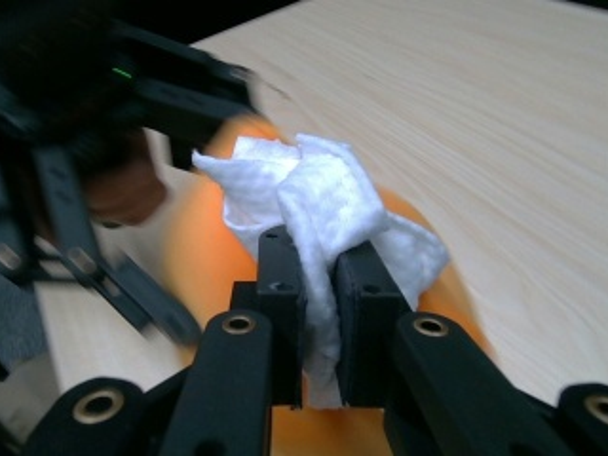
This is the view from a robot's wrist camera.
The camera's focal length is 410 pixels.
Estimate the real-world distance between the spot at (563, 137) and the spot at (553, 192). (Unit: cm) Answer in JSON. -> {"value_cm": 6.5}
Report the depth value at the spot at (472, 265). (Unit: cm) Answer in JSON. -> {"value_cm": 26.0}
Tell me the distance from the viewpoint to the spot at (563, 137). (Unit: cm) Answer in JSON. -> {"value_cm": 33.2}
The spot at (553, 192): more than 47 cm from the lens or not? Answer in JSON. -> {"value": false}
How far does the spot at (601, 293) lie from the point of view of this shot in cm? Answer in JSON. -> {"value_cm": 24.1}
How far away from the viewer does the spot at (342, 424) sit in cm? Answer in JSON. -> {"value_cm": 8.9}
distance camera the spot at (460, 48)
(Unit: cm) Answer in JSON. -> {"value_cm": 44.2}
